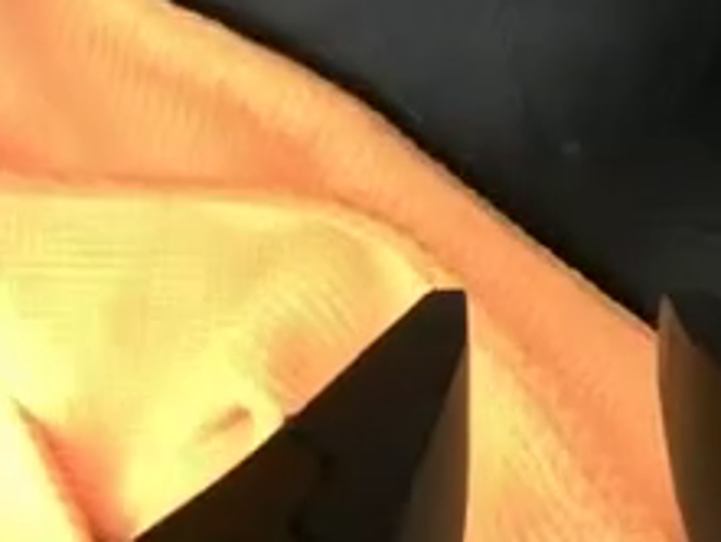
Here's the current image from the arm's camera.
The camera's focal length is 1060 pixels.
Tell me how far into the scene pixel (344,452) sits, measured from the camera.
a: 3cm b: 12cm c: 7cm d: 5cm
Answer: c
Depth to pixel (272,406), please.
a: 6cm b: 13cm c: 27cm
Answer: b
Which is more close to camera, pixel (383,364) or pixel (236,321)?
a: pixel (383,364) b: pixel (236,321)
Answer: a
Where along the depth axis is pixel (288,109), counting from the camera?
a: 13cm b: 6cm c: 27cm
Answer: a
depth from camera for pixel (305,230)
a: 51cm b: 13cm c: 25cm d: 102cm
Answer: b
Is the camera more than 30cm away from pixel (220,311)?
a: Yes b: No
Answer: b
